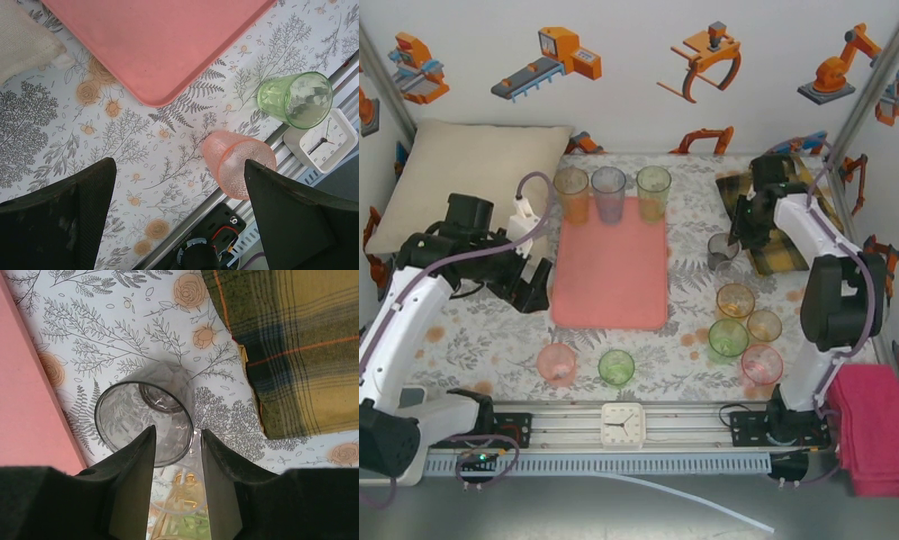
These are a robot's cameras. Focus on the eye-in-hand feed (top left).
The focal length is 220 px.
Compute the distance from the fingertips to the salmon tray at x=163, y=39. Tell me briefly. Around 20.9 centimeters to the salmon tray at x=163, y=39.
